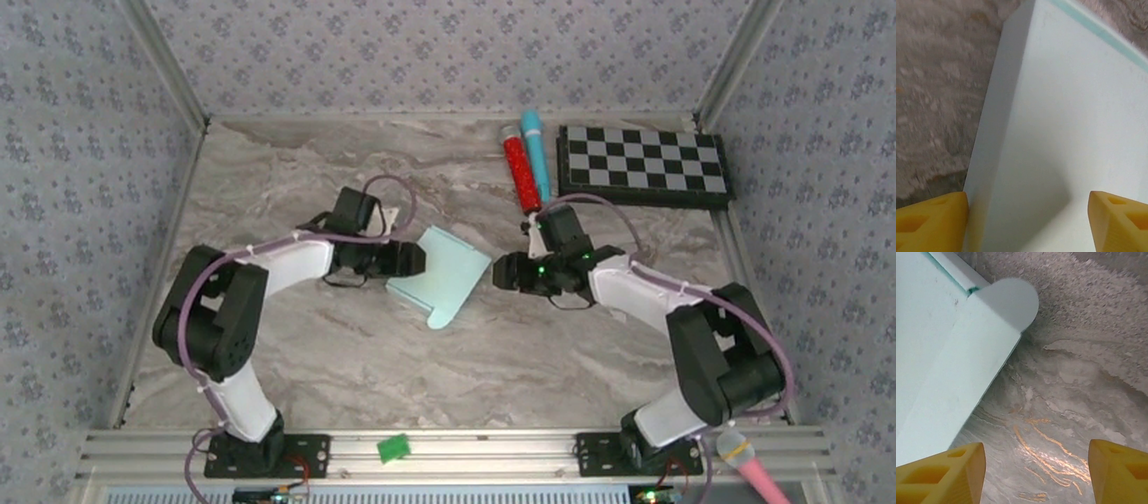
Query: Tell me the sideways offset of the box at pixel (x=925, y=362) relative to the end effector. [cm] A rough figure will do.
Result: 7 cm to the left
Query: Along the approach vector, what's the offset from the TCP to the box at pixel (x=925, y=362) (cm)? A rough figure will do.
Result: 6 cm
Query: For pointing straight at the box at pixel (x=925, y=362), is the needed shift up or down in the camera frame?
Result: up
